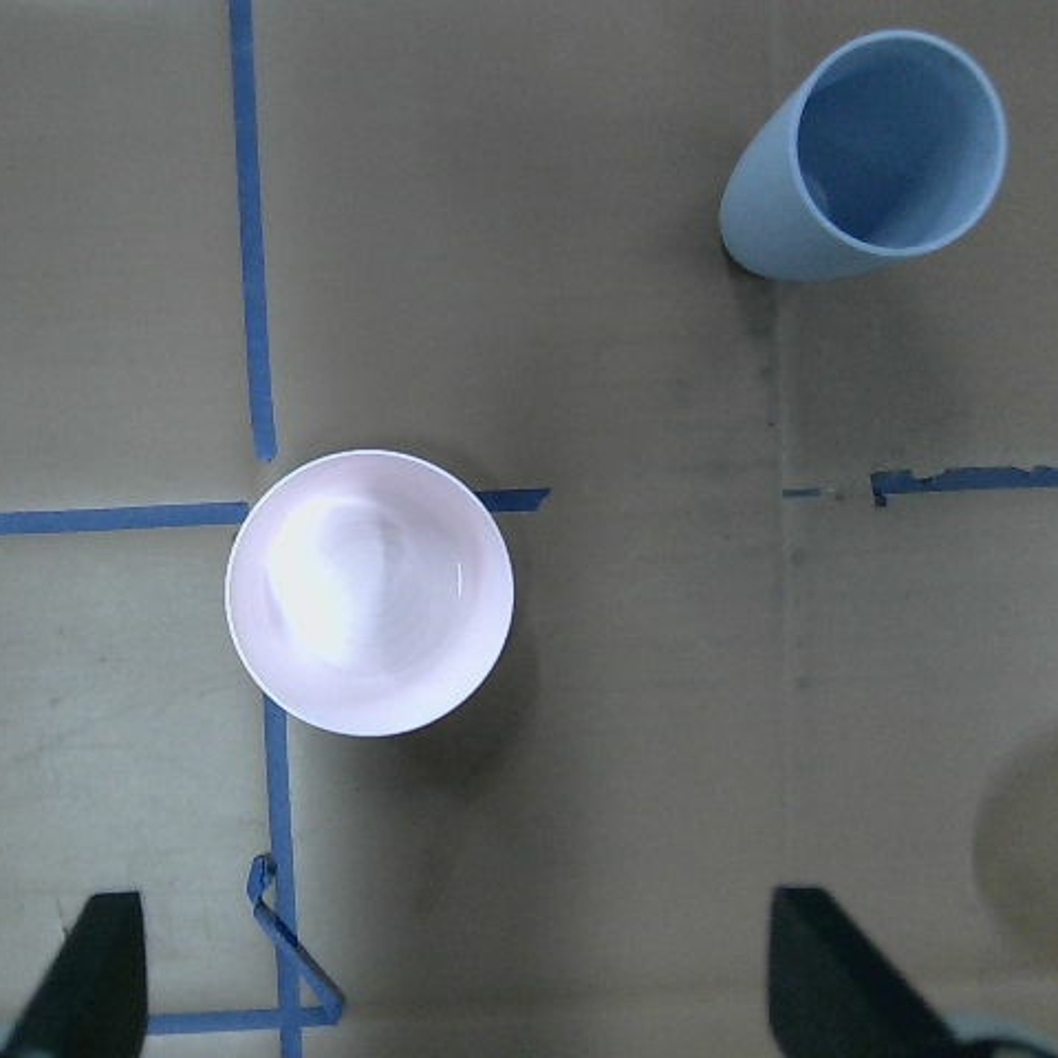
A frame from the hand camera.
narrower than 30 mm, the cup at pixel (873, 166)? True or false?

False

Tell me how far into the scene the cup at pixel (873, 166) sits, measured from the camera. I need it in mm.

416 mm or so.

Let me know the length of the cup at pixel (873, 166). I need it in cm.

11.0 cm, roughly.

